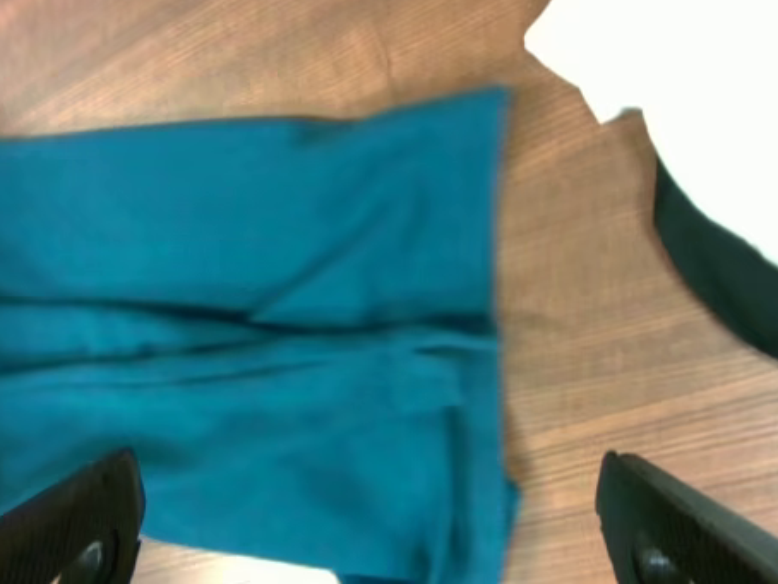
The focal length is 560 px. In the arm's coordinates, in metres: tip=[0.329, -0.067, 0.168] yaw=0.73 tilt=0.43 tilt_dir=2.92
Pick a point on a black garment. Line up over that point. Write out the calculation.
Black garment: pixel (766, 303)
Going straight down, the gripper lands at: (480, 317)
Offset right in the image: about 0.119 m
Offset up in the image: about 0.012 m
Image right, in the arm's axes = (cos(yaw), sin(yaw)) = (cos(0.73), sin(0.73)) = (0.745, 0.667)
Image up, in the arm's axes = (-sin(yaw), cos(yaw)) = (-0.667, 0.745)
Move = offset right * image right + offset up * image up = 0.119 * (0.745, 0.667) + 0.012 * (-0.667, 0.745) = (0.081, 0.088) m
New position = tip + move = (0.329, -0.067) + (0.081, 0.088) = (0.410, 0.021) m
Distance to move = sqrt(0.081^2 + 0.088^2) = 0.120 m
Already lined up (within 0.02 m)? 0.120 >= 0.02, so no
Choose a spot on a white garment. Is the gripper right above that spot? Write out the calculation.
White garment: pixel (770, 60)
Going straight down, the gripper lands at: (480, 317)
Offset right in the image: about 0.107 m
Offset up in the image: about 0.104 m
Image right, in the arm's axes = (cos(yaw), sin(yaw)) = (cos(0.73), sin(0.73)) = (0.745, 0.667)
Image up, in the arm's axes = (-sin(yaw), cos(yaw)) = (-0.667, 0.745)
Move = offset right * image right + offset up * image up = 0.107 * (0.745, 0.667) + 0.104 * (-0.667, 0.745) = (0.010, 0.149) m
New position = tip + move = (0.329, -0.067) + (0.010, 0.149) = (0.339, 0.082) m
Distance to move = sqrt(0.010^2 + 0.149^2) = 0.149 m
Lined up (within 0.02 m)? 0.149 >= 0.02, so no
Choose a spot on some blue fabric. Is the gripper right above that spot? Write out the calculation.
Blue fabric: pixel (184, 292)
Going straight down, the gripper lands at: (480, 317)
Offset right in the image: about -0.164 m
Offset up in the image: about 0.006 m
Image right, in the arm's axes = (cos(yaw), sin(yaw)) = (cos(0.73), sin(0.73)) = (0.745, 0.667)
Image up, in the arm's axes = (-sin(yaw), cos(yaw)) = (-0.667, 0.745)
Move = offset right * image right + offset up * image up = -0.164 * (0.745, 0.667) + 0.006 * (-0.667, 0.745) = (-0.126, -0.105) m
New position = tip + move = (0.329, -0.067) + (-0.126, -0.105) = (0.203, -0.172) m
Distance to move = sqrt((-0.126)^2 + (-0.105)^2) = 0.164 m
Lined up (within 0.02 m)? 0.164 >= 0.02, so no
